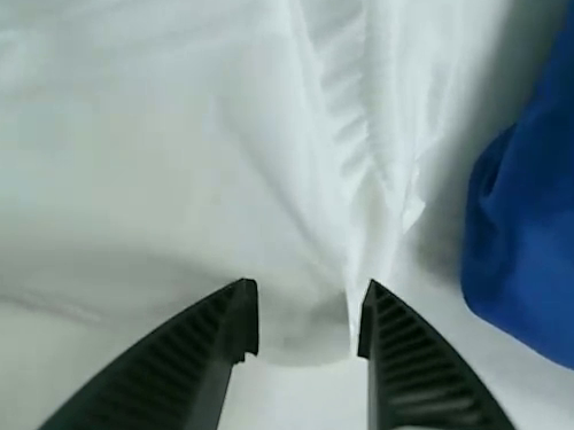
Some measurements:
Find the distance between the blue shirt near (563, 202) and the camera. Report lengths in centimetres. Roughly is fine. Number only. 13
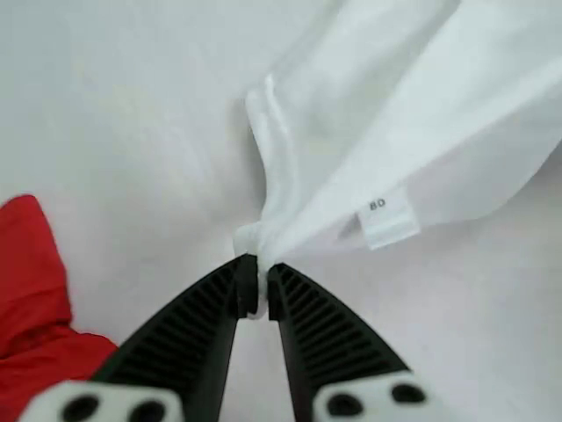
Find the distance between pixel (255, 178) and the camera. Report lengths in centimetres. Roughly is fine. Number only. 26
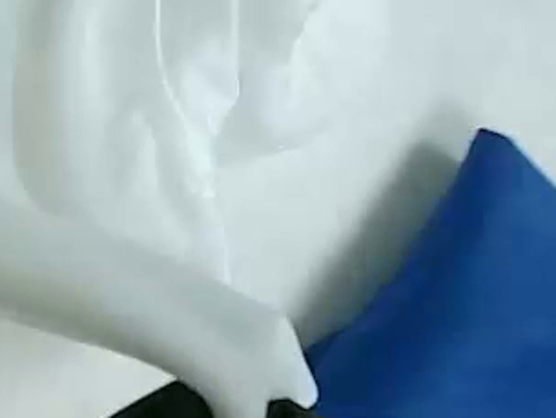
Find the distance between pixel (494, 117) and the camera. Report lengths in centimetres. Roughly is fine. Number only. 26
